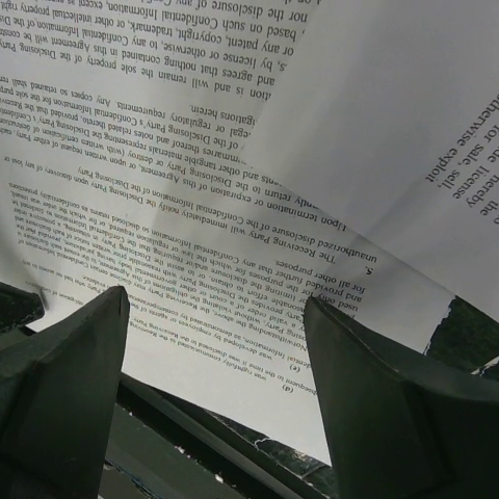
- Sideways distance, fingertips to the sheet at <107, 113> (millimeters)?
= left by 38
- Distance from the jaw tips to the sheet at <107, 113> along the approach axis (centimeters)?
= 5.5
